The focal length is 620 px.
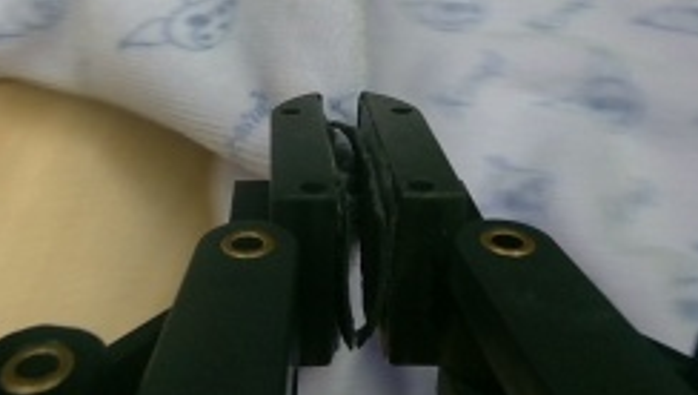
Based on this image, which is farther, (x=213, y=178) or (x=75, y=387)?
(x=213, y=178)

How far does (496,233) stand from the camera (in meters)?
0.080

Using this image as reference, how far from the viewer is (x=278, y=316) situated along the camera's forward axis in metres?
0.065

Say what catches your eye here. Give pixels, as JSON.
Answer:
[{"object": "towel", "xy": [493, 30]}]

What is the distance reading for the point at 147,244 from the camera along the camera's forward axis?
0.165 metres

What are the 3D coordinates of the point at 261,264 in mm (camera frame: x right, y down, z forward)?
(-10, 8, 73)

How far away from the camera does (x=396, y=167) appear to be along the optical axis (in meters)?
0.089

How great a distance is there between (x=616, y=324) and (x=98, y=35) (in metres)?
0.151

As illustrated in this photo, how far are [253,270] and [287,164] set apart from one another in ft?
0.080

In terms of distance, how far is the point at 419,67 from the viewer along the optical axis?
18.6 centimetres

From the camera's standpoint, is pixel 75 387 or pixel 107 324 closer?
pixel 75 387

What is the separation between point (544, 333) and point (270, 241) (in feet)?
0.107

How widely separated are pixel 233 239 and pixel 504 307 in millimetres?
33

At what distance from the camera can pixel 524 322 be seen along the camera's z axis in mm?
66

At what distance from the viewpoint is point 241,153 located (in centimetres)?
14.6

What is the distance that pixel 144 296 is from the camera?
6.25 inches

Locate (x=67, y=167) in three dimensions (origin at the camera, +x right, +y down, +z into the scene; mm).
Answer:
(-82, -9, 174)
